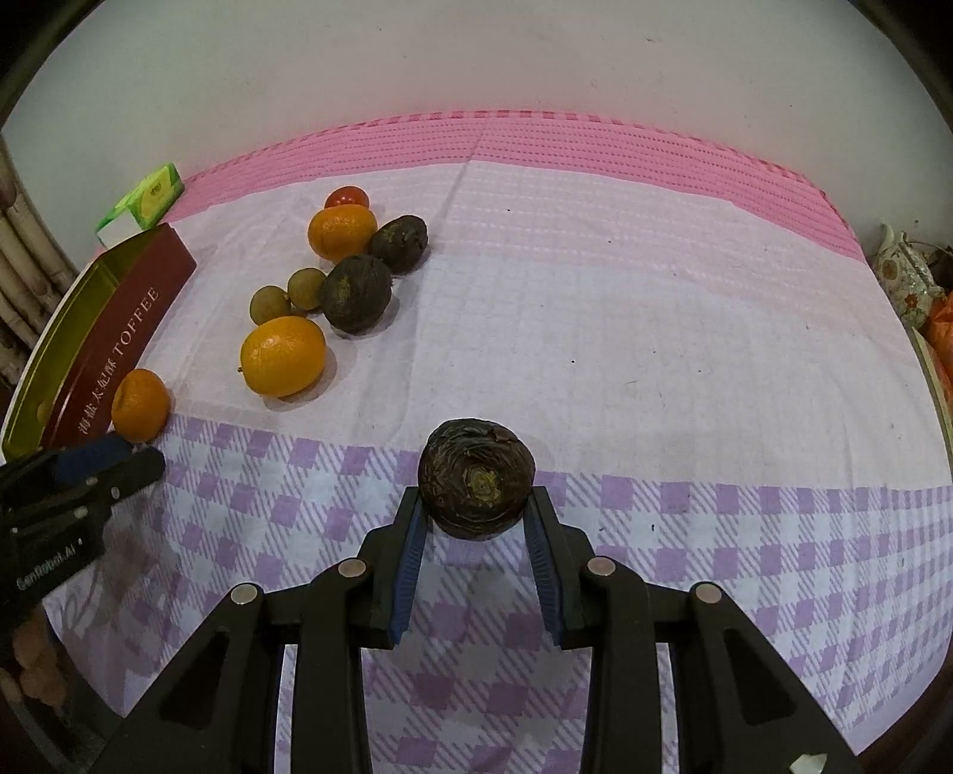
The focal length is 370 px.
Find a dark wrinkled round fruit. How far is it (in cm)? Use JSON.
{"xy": [475, 474], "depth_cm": 11.0}
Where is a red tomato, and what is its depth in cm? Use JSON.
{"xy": [349, 194], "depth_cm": 20.3}
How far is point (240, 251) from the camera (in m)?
0.229
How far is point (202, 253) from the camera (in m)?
0.240
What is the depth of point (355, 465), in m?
0.139
